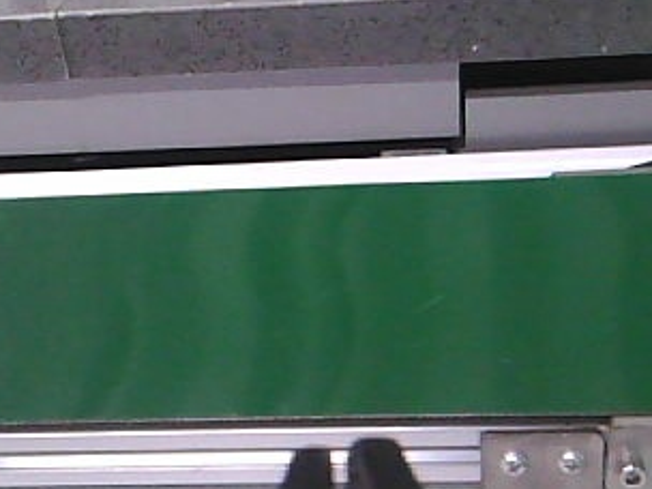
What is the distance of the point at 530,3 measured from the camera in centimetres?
55.1

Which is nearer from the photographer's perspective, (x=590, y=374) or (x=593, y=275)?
(x=590, y=374)

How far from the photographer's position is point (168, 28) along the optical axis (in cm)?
57.2

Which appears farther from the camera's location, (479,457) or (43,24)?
(43,24)

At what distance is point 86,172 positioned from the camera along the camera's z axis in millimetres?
626

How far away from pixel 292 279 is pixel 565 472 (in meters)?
0.118

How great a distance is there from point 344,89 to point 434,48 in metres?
0.058

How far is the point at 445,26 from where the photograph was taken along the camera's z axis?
561 mm

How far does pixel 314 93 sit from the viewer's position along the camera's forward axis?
0.598m

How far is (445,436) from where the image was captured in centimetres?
29.3

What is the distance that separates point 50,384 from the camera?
322 mm

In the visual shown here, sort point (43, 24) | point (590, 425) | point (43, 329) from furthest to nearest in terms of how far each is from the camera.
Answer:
point (43, 24)
point (43, 329)
point (590, 425)

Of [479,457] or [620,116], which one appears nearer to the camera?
[479,457]

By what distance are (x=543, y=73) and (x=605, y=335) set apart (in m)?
0.305

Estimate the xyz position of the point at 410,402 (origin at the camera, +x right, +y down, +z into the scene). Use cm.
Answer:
(2.4, 4.5, 30.1)

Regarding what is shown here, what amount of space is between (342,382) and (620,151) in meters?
0.335

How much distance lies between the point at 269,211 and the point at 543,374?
144mm

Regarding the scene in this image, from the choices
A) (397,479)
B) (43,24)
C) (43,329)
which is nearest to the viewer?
(397,479)

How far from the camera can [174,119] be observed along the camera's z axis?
24.07 inches

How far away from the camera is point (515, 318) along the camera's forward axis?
33.3 centimetres

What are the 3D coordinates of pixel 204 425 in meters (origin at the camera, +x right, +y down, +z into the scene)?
(-0.035, 0.052, 0.302)

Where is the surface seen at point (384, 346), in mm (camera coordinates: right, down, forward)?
(18, 32, 326)

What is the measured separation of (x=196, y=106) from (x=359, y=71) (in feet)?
0.316
